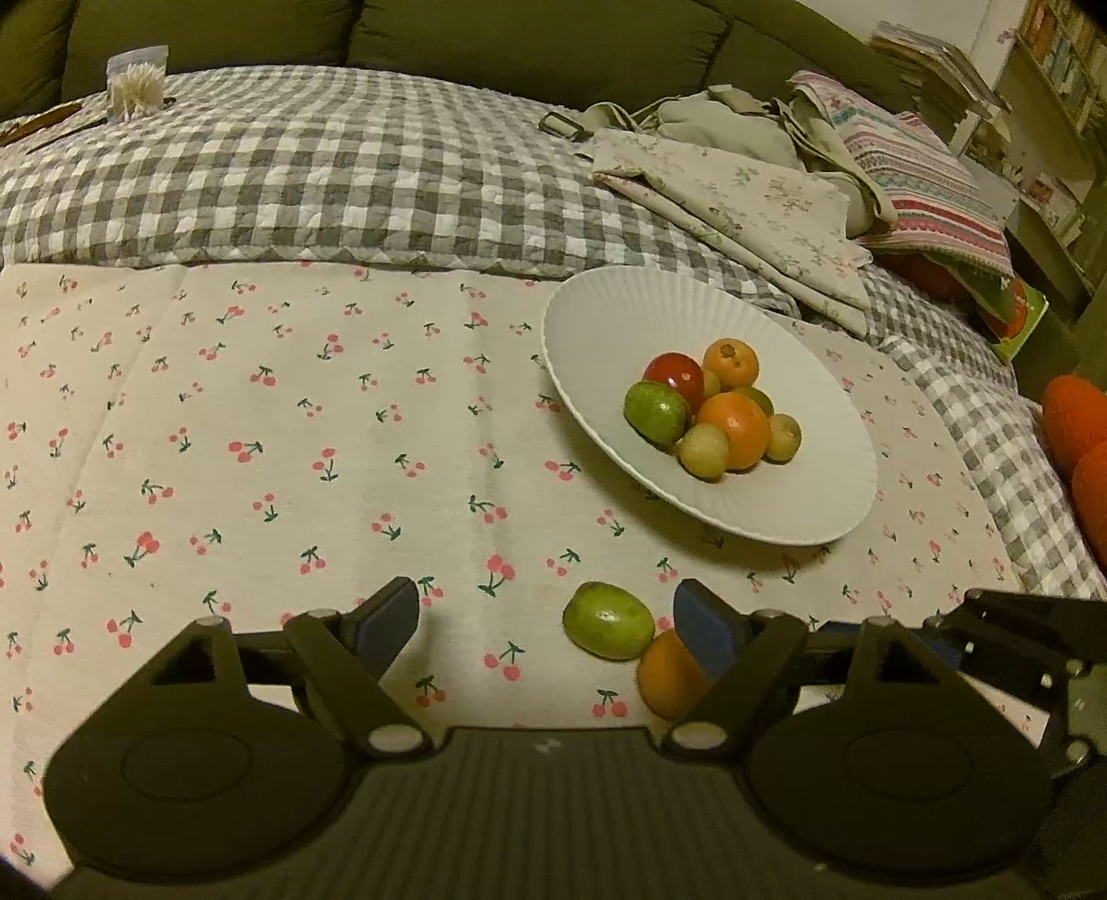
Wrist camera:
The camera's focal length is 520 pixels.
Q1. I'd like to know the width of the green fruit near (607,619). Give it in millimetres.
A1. 35 millimetres

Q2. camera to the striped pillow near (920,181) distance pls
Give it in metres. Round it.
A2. 0.47 metres

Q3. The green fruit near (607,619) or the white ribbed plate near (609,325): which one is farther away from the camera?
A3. The white ribbed plate

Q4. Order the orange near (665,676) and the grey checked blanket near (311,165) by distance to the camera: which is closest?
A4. The orange

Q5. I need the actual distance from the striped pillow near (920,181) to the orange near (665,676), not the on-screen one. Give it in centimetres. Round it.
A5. 72 centimetres

